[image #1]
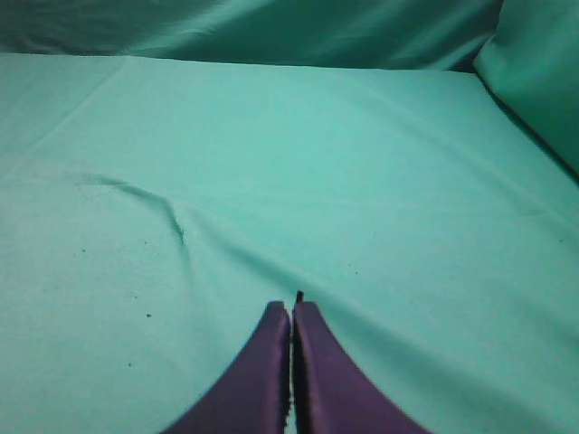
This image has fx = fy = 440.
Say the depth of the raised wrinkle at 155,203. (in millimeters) approximately 383 millimeters
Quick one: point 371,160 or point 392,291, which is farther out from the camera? point 371,160
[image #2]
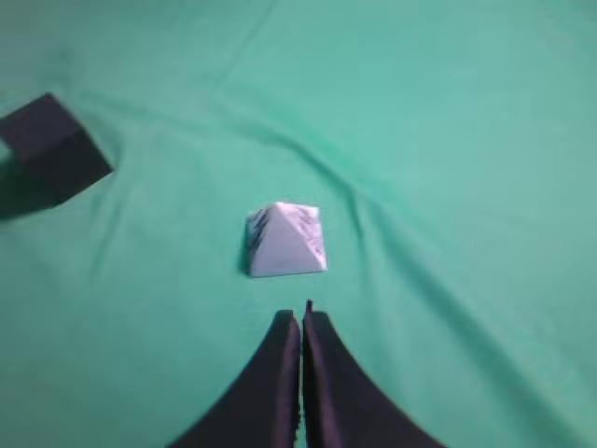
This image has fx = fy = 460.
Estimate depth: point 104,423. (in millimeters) approximately 304 millimeters
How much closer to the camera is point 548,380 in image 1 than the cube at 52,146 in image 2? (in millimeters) 108 millimeters
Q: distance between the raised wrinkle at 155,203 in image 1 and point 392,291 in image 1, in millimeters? approximately 211 millimeters
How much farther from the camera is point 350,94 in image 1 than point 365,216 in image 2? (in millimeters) 202 millimeters
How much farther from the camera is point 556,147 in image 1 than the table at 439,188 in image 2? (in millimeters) 62 millimeters
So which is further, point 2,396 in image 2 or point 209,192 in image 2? point 209,192 in image 2
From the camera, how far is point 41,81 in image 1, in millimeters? approximately 613 millimeters
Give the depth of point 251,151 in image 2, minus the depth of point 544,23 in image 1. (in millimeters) -87 millimeters
